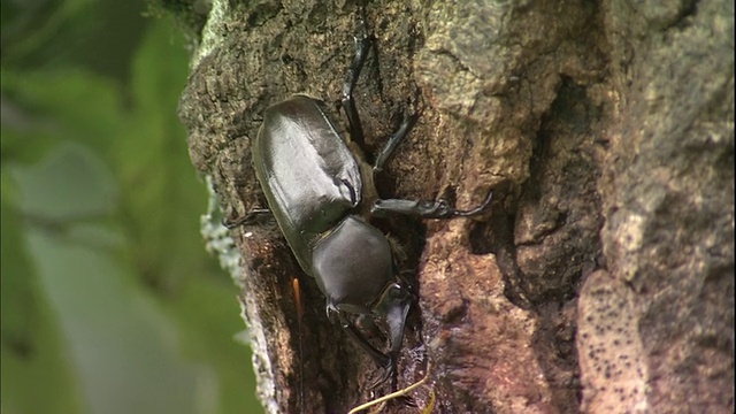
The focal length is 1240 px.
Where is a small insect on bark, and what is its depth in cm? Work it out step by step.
Position in the image: (338, 208)
Edges: (300, 94), (393, 374)
Span in pixels = sqrt((393 - 300)^2 + (374 - 94)^2) = 295 px
True span ≈ 4.7 cm
Distance from the camera = focal length * true span / span in pixels = 1240 * 4.7 / 295 = 19.8 cm
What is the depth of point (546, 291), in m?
0.17
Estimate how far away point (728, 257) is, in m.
0.15
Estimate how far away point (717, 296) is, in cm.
15.5
